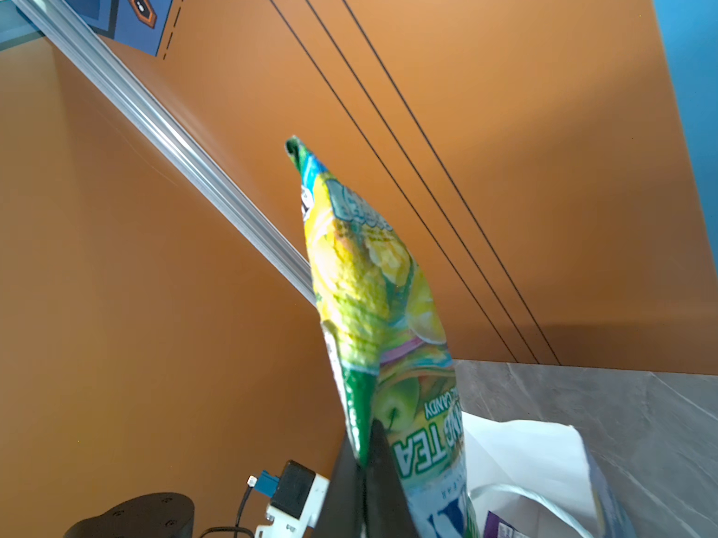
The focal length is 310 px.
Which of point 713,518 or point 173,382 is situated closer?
point 713,518

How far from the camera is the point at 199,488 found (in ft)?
1.771

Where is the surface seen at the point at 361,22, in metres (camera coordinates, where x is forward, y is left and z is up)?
(0.309, -0.003, 0.233)

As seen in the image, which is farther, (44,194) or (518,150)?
(44,194)

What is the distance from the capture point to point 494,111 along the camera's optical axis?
1.013 ft

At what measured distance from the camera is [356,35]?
1.050ft

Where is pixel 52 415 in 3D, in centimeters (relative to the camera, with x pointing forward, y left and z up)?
(44.1, 42.0, -18.8)

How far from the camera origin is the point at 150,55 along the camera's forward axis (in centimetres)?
48.0

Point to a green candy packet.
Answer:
(372,302)

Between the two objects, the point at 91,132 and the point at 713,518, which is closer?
the point at 713,518

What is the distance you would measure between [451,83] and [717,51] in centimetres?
19.1

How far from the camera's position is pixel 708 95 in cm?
23.0

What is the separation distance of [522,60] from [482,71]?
0.035 metres

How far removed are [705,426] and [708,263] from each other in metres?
0.211

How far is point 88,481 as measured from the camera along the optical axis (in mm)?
456

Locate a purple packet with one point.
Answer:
(502, 533)

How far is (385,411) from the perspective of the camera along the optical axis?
3.51 inches

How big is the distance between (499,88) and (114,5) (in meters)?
0.544

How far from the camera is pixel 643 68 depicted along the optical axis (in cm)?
23.7
